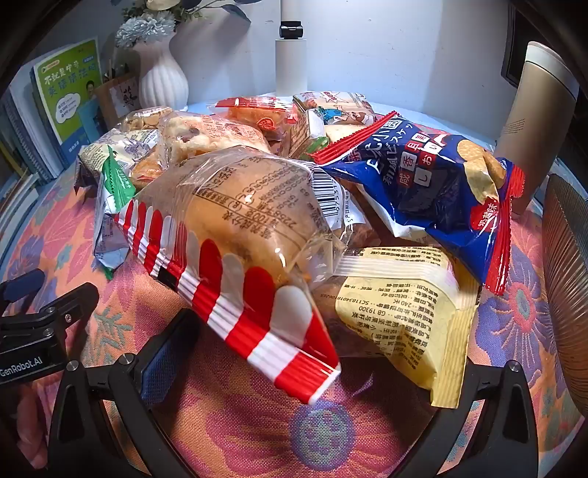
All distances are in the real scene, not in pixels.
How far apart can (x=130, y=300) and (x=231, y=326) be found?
10.3 cm

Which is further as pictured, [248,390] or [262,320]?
[248,390]

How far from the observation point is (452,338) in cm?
6.1

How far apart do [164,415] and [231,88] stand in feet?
1.55

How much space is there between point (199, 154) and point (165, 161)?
1.01 inches

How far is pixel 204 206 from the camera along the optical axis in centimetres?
6.0

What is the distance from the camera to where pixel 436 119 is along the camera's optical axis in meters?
0.33

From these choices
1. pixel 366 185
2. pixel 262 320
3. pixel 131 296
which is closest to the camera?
pixel 262 320

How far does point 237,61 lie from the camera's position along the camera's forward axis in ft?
0.99

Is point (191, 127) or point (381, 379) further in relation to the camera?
point (191, 127)

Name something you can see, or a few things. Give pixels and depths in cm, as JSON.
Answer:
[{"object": "striped bag", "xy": [235, 257], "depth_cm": 5.5}]

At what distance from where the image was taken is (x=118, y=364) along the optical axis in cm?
6.0

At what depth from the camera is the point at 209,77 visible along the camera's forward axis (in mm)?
323

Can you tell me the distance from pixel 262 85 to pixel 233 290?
1.390ft

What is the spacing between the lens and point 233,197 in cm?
5.9

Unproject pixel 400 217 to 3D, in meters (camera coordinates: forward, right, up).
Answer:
(0.089, 0.046, 0.012)

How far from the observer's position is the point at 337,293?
6.9 centimetres

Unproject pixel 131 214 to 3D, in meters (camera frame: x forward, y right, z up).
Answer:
(0.079, -0.069, 0.013)
